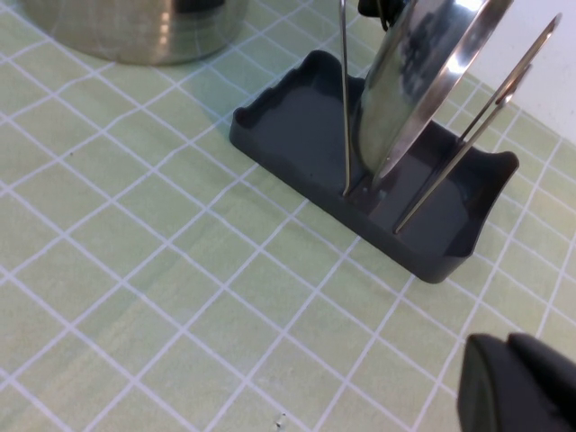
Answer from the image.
Given the spot at (373,123) and the spot at (224,36), return the one farther from the camera.
The spot at (224,36)
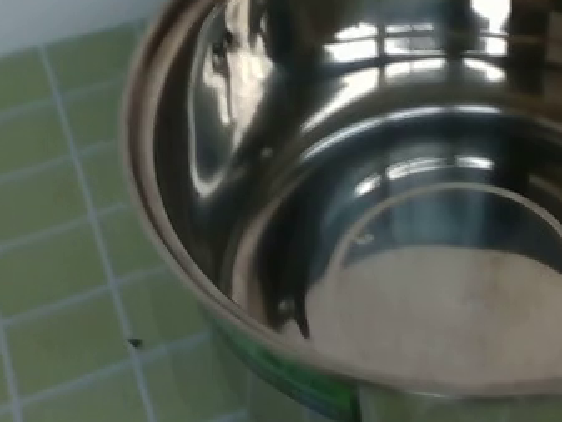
Given the spot at (224,35) and the spot at (54,194), return the one farther from the camera.
The spot at (54,194)
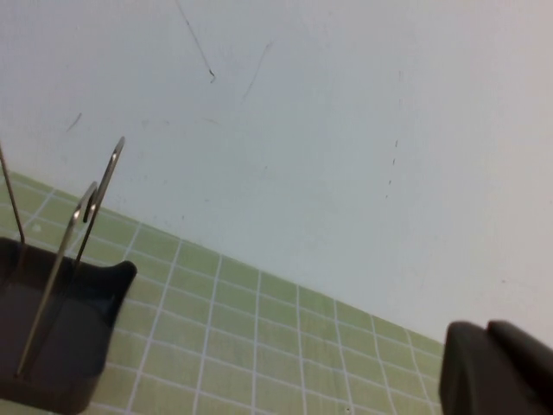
Given the spot at (478,56) and the spot at (329,220), return the one farther from the camera.
The spot at (329,220)
